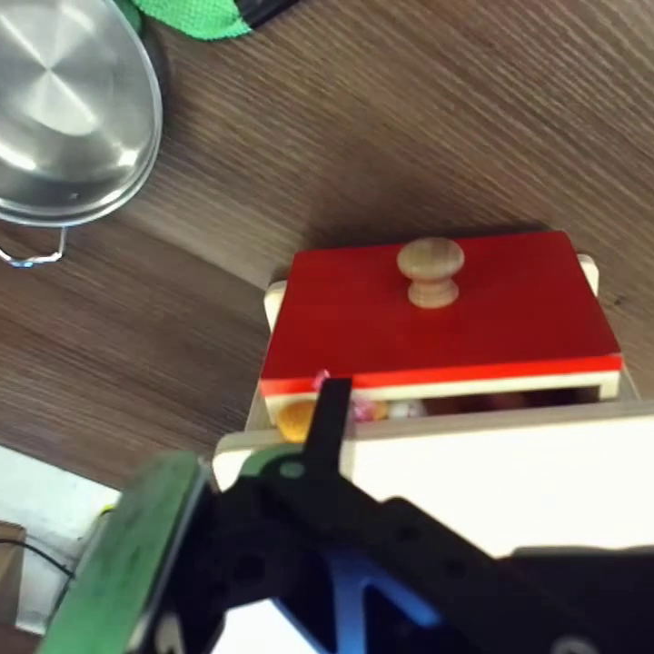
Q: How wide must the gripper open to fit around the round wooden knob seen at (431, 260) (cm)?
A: about 1.8 cm
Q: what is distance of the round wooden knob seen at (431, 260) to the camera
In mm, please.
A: about 228 mm
